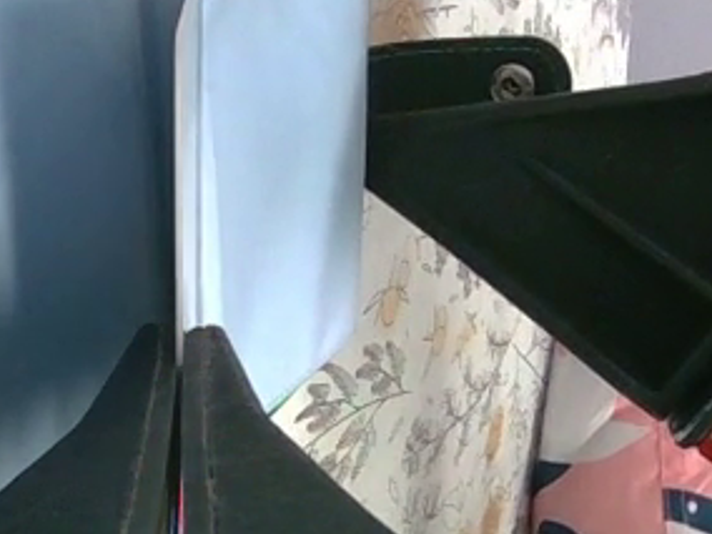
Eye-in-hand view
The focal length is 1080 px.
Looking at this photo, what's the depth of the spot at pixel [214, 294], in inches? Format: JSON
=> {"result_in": 6.8}
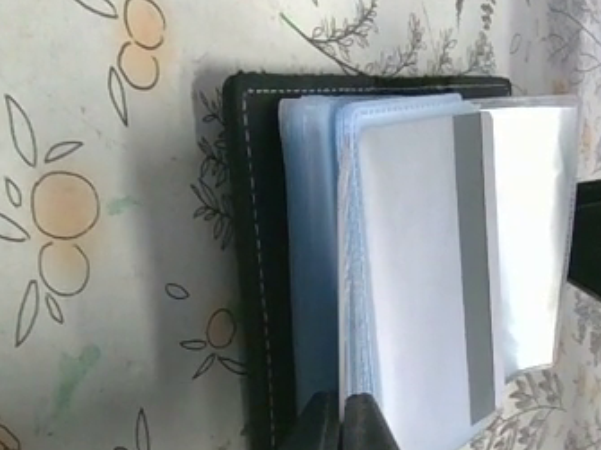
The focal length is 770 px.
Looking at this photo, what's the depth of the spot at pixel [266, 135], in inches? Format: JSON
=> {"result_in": 6.1}
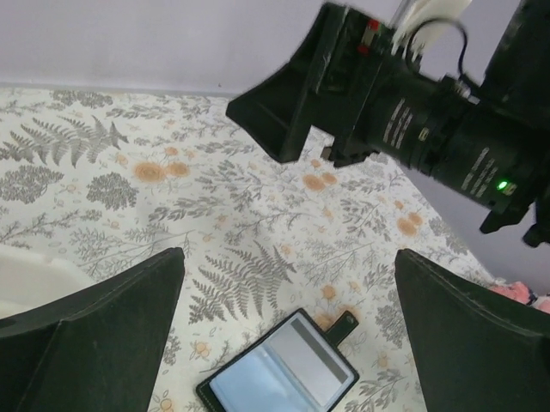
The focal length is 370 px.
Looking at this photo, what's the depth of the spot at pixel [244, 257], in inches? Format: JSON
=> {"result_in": 18.6}
